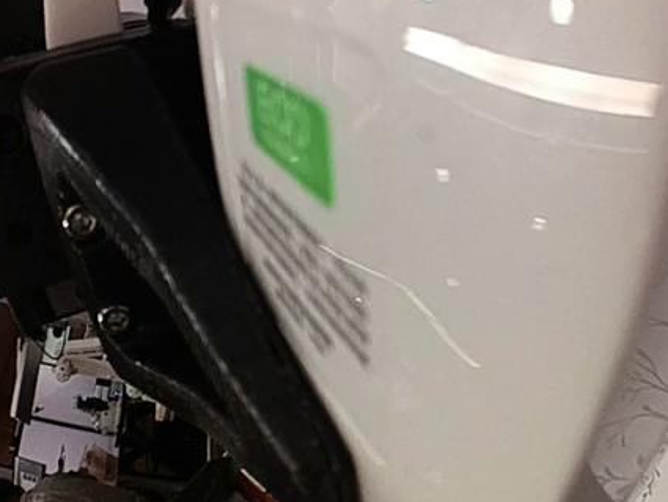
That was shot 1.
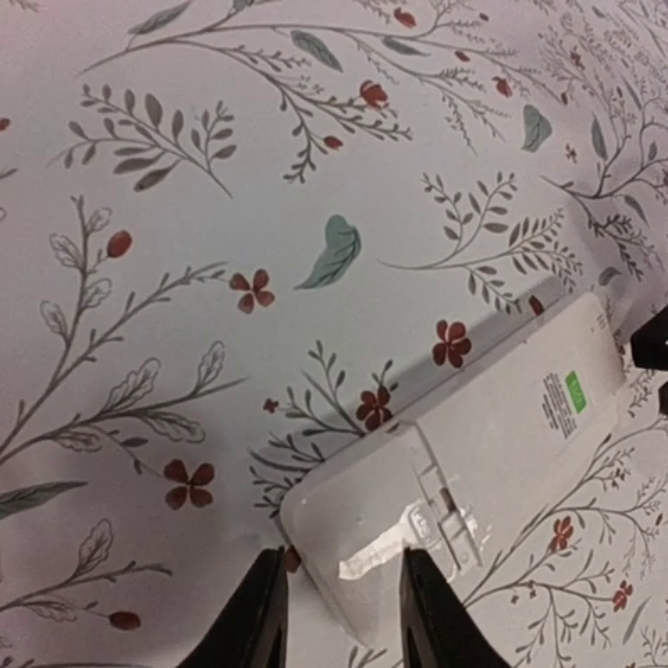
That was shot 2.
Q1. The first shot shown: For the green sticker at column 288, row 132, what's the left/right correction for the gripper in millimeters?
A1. left: 8

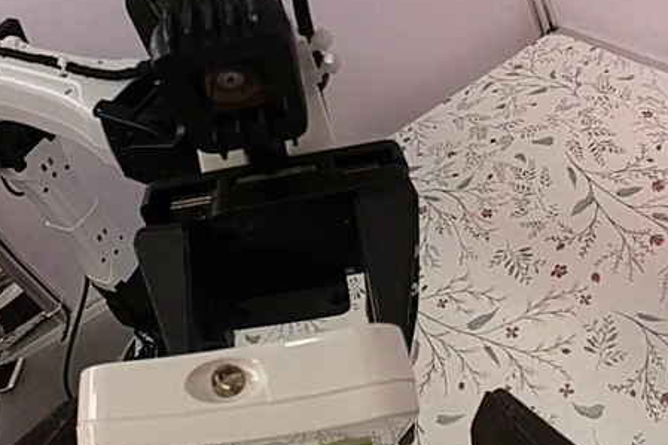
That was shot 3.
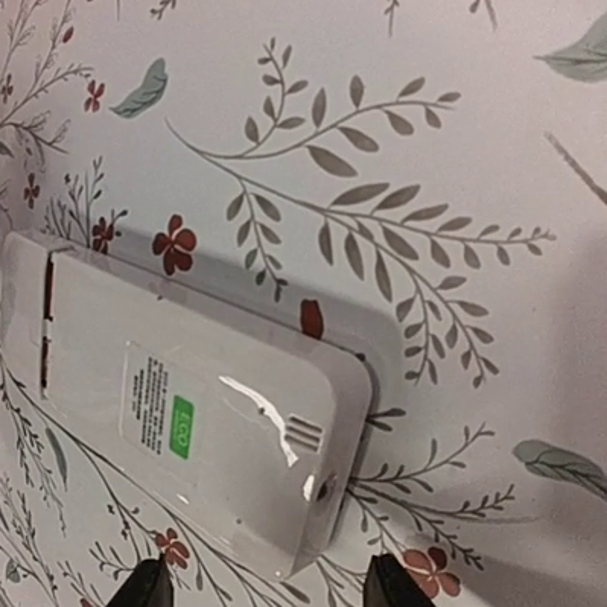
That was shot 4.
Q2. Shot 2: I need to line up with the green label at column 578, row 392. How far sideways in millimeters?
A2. right: 84

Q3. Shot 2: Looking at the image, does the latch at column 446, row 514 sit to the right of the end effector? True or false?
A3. true

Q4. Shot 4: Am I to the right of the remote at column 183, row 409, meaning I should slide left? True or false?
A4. true

